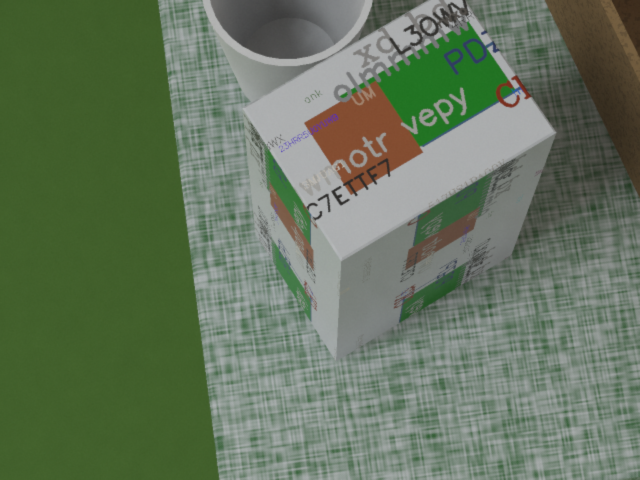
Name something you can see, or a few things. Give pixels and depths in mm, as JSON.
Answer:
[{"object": "box", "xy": [394, 171], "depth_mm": 682}]

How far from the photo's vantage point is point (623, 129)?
2.742ft

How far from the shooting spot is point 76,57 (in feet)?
6.108

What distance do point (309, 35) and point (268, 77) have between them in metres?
0.080

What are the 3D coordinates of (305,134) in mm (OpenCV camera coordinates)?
(-5, -37, 685)

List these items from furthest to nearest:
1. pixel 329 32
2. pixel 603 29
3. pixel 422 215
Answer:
pixel 329 32
pixel 603 29
pixel 422 215

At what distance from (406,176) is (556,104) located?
0.661 ft

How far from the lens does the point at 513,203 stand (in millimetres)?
751

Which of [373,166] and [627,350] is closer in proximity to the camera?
[373,166]

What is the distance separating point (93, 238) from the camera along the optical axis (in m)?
1.812

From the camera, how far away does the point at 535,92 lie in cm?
86.6

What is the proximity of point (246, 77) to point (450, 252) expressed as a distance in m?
0.121

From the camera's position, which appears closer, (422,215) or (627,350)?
(422,215)

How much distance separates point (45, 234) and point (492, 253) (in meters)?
1.050

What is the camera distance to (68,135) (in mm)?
1840

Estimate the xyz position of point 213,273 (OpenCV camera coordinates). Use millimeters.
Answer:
(-46, 15, 842)

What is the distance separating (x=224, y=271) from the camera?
2.764 ft

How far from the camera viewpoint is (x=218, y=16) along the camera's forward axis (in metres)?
0.801
